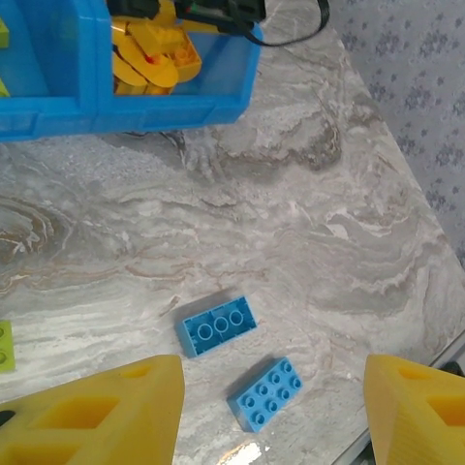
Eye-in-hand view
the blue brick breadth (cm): 3.1
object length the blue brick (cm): 6.8
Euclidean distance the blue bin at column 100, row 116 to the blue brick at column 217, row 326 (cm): 19.8
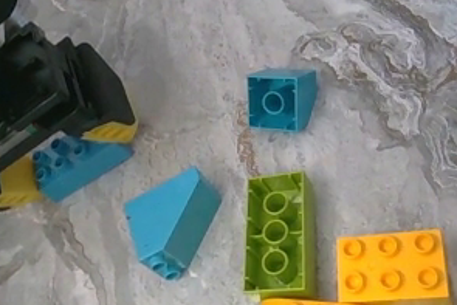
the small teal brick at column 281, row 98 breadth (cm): 4.0
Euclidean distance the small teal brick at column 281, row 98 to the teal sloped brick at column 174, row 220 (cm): 9.3
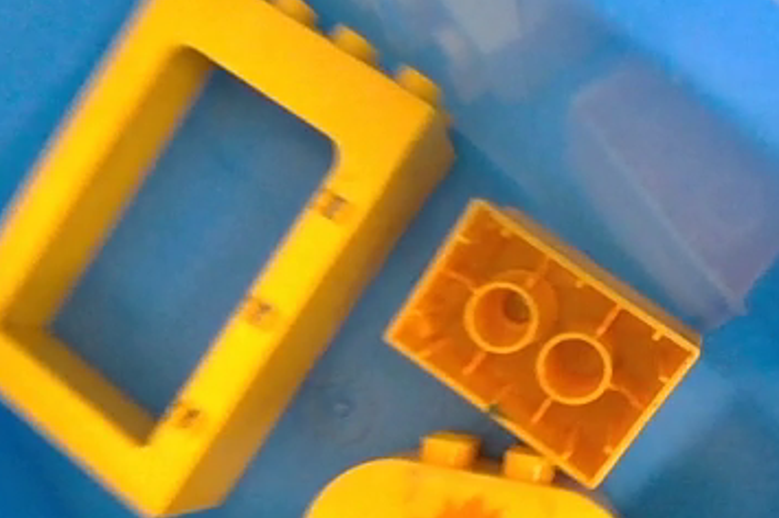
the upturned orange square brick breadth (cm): 3.0
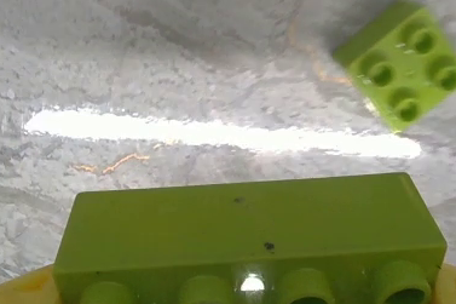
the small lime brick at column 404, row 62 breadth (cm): 3.2
